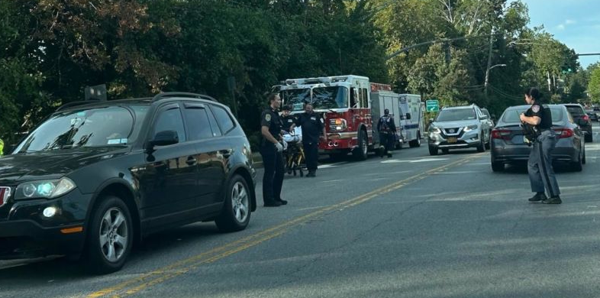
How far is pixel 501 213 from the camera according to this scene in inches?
426

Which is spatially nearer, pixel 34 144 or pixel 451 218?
pixel 34 144

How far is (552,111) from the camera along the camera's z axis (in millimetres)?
17070

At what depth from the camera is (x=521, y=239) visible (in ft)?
28.3

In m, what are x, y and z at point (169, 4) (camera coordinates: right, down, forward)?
(-3.87, -4.30, 23.15)

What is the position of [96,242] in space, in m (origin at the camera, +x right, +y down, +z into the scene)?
(-1.80, 0.83, 6.88)

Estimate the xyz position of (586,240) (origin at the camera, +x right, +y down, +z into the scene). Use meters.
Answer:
(3.13, 1.00, 8.49)

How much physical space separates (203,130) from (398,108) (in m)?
23.8

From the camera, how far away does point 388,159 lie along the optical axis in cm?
2575

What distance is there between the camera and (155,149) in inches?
310

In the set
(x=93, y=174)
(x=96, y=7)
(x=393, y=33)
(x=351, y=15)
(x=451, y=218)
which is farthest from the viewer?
(x=393, y=33)

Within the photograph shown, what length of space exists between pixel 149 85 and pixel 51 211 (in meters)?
15.2

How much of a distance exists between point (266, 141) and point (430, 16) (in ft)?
225

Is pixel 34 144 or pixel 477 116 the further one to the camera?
pixel 477 116

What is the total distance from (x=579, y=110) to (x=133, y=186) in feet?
91.1

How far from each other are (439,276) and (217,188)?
323 cm

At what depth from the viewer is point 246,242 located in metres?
8.79

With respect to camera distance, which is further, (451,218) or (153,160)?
(451,218)

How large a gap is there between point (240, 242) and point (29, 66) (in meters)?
12.9

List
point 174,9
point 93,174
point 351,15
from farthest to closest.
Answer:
point 351,15 > point 174,9 > point 93,174

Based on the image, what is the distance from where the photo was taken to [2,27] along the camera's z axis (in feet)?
59.9

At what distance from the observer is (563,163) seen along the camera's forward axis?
55.9 feet

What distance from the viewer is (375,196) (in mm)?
13334
